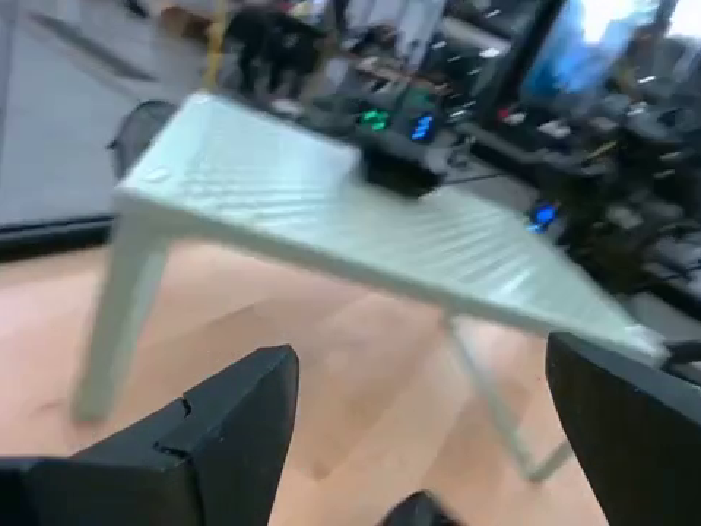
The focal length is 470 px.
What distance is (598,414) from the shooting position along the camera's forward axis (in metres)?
0.083

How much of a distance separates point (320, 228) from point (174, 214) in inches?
2.80

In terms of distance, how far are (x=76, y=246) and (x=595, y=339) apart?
0.378m

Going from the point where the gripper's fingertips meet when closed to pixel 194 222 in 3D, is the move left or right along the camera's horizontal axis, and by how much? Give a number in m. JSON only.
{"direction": "left", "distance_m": 0.082}

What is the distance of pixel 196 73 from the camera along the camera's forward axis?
4.645 m

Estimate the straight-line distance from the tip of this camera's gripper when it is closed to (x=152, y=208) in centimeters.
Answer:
13.9

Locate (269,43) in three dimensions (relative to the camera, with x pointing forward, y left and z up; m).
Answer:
(4.686, 0.790, 2.154)

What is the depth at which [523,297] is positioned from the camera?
0.907 feet

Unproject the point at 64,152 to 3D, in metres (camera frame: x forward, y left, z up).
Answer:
(2.506, 1.471, 0.568)

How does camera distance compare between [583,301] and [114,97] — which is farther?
[114,97]

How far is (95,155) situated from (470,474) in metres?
2.811

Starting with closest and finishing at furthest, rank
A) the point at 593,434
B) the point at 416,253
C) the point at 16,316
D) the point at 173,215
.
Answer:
the point at 593,434 → the point at 173,215 → the point at 416,253 → the point at 16,316

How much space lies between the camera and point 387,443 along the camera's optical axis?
1.082ft

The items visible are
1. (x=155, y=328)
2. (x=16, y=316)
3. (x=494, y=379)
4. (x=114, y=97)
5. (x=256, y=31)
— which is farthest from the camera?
(x=256, y=31)

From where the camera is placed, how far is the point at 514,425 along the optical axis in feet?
1.328

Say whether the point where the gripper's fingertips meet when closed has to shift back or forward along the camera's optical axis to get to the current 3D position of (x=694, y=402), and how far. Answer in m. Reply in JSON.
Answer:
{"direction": "back", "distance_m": 0.042}

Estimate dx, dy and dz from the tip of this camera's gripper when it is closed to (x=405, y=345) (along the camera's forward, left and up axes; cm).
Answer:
(34.3, -3.7, -5.9)

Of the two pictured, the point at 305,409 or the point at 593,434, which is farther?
the point at 305,409

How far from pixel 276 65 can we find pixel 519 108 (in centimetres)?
407.9

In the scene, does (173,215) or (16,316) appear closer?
(173,215)

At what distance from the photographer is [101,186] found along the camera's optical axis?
92.72 inches

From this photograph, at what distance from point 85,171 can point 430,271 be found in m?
2.602

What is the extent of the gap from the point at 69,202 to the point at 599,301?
2297mm

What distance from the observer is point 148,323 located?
1.128 ft

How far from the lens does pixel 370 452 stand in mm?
317

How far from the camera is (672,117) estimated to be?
498mm

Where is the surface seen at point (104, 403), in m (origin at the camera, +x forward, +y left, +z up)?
(0.255, 0.130, -0.075)
